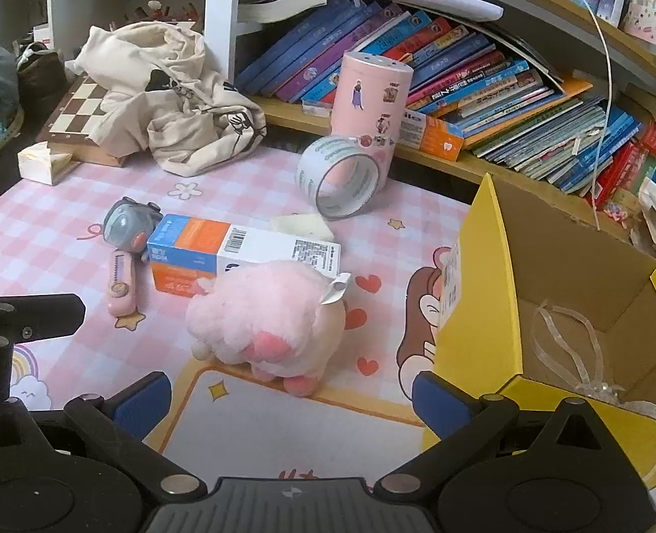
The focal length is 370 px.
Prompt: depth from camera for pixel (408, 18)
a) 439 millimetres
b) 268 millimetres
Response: a)

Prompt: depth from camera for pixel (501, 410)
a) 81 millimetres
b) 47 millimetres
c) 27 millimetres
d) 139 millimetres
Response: a)

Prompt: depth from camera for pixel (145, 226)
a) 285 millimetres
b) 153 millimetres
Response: a)

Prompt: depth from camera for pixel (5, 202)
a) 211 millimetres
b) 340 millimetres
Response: b)

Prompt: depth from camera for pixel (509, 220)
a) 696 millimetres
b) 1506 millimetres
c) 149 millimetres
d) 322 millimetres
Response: d)

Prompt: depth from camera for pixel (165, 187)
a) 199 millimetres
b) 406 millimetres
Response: b)

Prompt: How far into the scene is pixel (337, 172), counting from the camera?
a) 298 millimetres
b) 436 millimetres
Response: b)

